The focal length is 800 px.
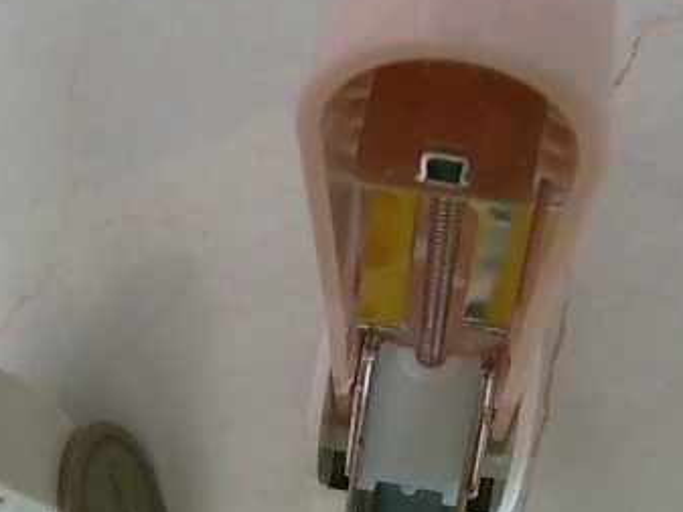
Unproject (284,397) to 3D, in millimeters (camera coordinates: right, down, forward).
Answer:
(-9, 22, 121)

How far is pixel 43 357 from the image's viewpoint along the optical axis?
0.417 feet

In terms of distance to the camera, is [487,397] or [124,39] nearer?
[487,397]

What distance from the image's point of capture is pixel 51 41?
0.127m

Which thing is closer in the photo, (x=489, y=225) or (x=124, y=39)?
(x=489, y=225)

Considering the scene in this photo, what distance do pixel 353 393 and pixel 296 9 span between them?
0.196 ft

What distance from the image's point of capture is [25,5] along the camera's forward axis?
0.128 metres

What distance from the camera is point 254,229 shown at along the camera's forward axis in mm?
122

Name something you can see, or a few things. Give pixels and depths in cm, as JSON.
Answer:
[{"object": "stapler", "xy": [450, 88], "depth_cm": 5.9}]

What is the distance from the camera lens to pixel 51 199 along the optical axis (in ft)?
0.417

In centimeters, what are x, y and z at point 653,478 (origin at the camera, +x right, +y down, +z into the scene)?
(4.6, 3.3, 11.3)

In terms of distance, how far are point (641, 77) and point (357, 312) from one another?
0.194 feet

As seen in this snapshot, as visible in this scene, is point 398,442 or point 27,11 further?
point 27,11

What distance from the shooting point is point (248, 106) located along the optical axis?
12.3 centimetres

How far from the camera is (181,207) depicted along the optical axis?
12.4 centimetres

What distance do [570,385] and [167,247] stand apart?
2.53 inches

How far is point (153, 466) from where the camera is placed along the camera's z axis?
124 mm
